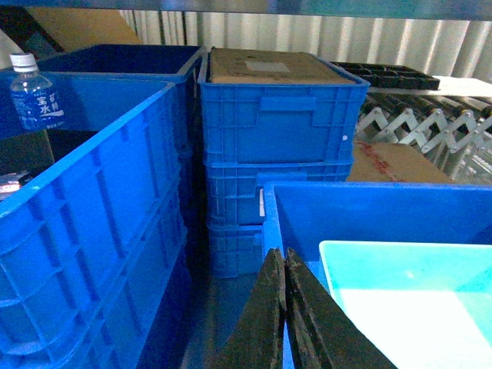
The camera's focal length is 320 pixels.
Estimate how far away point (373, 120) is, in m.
1.09
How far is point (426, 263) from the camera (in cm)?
51.1
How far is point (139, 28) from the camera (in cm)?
134.3
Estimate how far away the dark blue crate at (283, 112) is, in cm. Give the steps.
Real size: about 29.6 cm
Edges: (203, 111), (358, 113)
Size in the image = sqrt((358 - 203)^2 + (113 - 111)^2) = 155 px
Depth = focal length * real size / size in the image = 320 * 29.6 / 155 = 61.1 cm
